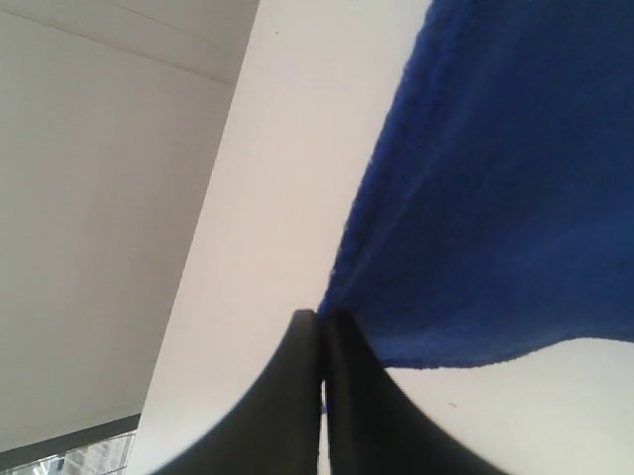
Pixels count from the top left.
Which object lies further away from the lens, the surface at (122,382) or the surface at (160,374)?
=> The surface at (122,382).
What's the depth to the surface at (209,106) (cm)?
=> Approx. 93.1 cm.
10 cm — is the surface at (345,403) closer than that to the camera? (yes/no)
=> Yes.
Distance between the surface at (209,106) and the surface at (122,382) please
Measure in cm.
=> Approx. 60.0 cm.
